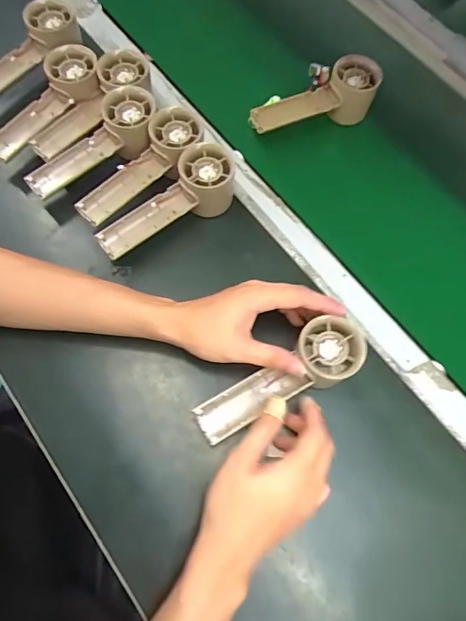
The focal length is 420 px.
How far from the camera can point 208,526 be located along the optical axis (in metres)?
0.30

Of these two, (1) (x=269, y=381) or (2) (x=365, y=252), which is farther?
(2) (x=365, y=252)

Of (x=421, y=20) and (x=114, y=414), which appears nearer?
(x=114, y=414)

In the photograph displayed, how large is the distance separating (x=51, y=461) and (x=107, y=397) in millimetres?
70

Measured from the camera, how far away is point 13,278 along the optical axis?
37.8cm

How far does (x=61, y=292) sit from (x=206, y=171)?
189mm

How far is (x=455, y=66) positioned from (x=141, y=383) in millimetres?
595

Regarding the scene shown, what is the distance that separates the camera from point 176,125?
1.478 feet

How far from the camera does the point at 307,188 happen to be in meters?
0.58

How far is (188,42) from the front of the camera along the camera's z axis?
0.76 m

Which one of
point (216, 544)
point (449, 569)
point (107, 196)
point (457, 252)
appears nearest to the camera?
point (216, 544)

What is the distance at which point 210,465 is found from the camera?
14.82 inches

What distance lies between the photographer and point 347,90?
1.623 ft

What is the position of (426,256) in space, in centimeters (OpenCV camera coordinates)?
(26.8, -7.5, 58.4)

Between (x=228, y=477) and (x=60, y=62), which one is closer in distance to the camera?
(x=228, y=477)

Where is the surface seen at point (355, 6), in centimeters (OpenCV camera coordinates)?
(18.2, -45.2, 62.7)

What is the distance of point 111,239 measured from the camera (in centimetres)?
42.5

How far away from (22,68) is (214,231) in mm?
310

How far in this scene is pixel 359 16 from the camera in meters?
0.64

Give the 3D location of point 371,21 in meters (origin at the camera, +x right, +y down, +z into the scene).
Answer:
(0.206, -0.429, 0.624)

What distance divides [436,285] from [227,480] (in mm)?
438

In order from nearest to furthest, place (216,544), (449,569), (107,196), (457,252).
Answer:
(216,544)
(449,569)
(107,196)
(457,252)

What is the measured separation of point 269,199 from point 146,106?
0.17 meters
